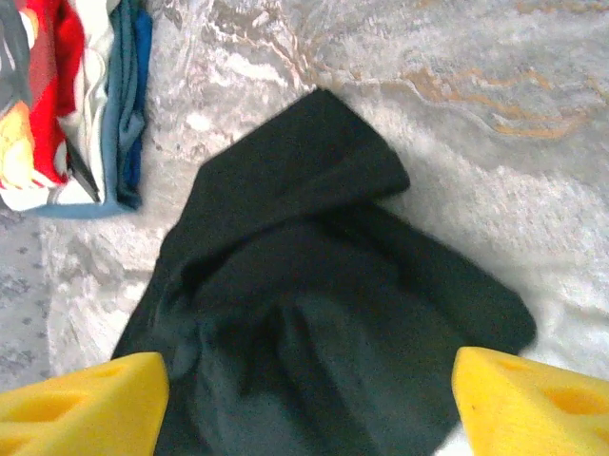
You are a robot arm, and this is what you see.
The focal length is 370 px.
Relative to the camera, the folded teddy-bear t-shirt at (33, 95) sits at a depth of 0.312 m.
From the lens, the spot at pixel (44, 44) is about 0.309 m away.
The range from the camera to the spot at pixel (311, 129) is 0.228 m.
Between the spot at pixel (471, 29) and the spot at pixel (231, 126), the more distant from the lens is the spot at pixel (231, 126).
